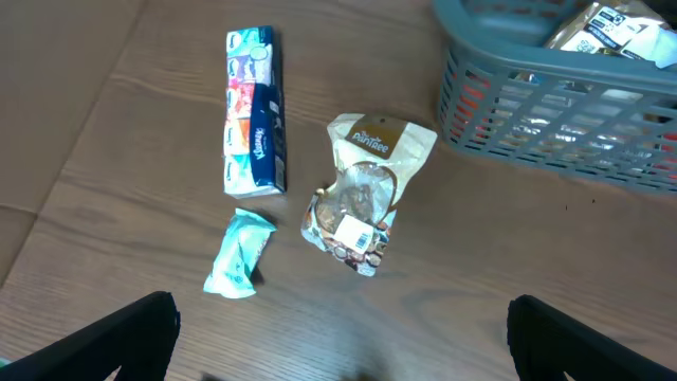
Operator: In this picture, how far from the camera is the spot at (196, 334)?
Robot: The camera is 475 mm from the spot at (196, 334).
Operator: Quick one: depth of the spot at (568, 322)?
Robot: It's about 75 mm away.
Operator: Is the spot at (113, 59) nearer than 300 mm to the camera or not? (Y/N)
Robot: N
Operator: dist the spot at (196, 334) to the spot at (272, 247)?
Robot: Close to 159 mm.
